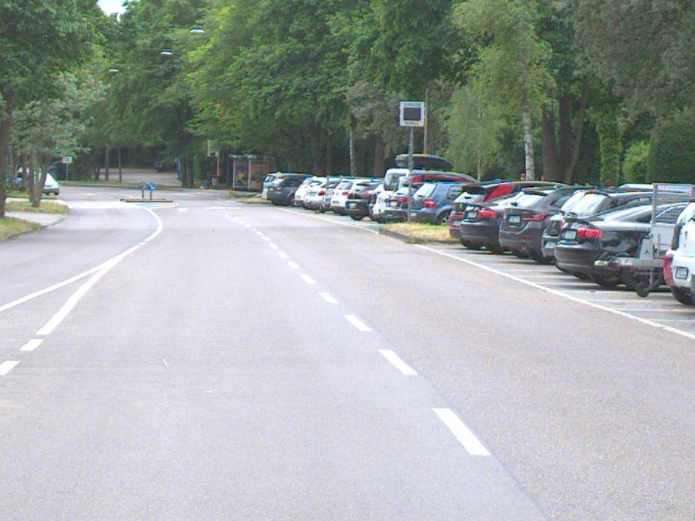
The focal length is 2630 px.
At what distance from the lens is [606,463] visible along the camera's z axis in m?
14.4

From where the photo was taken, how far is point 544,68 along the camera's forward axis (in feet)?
216

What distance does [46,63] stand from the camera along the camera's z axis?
65082 millimetres

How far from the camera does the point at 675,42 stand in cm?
5183

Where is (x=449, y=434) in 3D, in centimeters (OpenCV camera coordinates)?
(61, 103, 1581)

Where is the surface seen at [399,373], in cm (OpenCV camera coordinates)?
(40, 87, 2061)

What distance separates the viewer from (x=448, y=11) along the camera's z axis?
74.2m

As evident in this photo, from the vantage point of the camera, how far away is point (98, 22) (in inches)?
2477

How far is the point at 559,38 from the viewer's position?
2566 inches

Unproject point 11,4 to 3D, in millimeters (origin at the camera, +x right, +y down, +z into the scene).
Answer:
(-7830, -5954, 61569)

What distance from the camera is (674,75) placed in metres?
52.0

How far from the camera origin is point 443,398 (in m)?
18.3
